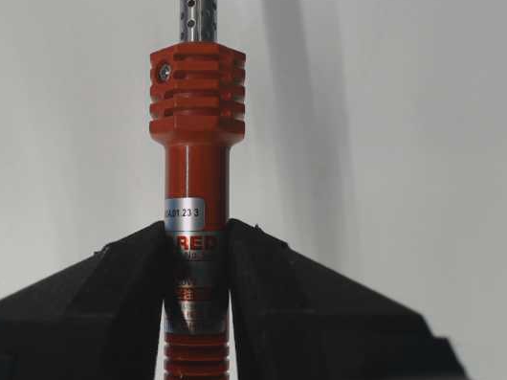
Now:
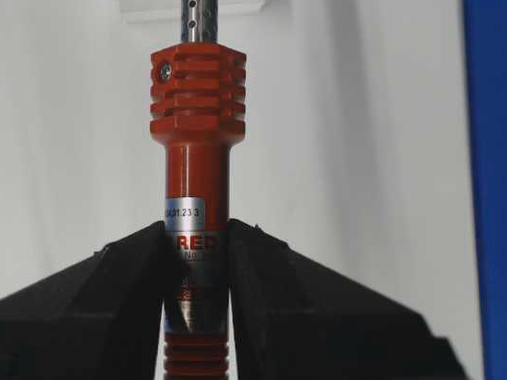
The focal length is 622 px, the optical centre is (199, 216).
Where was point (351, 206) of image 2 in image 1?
[392, 172]
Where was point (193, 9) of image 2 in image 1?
moved
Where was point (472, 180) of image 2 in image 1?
out of view
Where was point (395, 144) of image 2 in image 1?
[449, 98]
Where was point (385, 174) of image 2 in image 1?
[434, 135]
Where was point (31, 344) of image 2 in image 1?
on the gripper
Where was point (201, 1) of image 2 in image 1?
moved
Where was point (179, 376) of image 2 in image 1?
moved
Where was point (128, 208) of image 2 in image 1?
[129, 173]
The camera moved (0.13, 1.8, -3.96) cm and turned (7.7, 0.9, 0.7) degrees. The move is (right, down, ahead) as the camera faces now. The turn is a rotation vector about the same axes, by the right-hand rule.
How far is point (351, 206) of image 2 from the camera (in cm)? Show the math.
In image 1: (392, 172)
Lens distortion: small
With the camera's turn undone = (392, 172) rotated by (-7.7, -0.9, -0.7) degrees = (381, 253)
Shift in y = 253 - 206 = 47 px
Pixels from centre = 253 - 216 = 37 px
Depth = (focal length * move down - pixels from centre * move ahead) / shift = (622 * 1.8 - 37 * (-3.96)) / 47 = (1119.6 - (-146.52)) / 47 = 1266.12 / 47 = 26.9 cm
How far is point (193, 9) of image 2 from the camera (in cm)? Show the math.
In image 1: it moved, so can't triangulate
Depth by eye ≈ 15.6 cm
